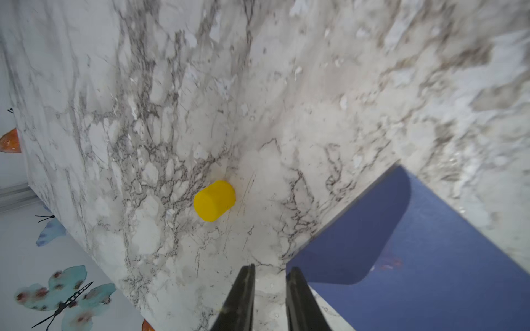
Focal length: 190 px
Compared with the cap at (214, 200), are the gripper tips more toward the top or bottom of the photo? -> Bottom
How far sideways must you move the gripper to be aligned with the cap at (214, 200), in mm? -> Left 42 mm
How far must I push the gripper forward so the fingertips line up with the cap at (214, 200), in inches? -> 2.2 in
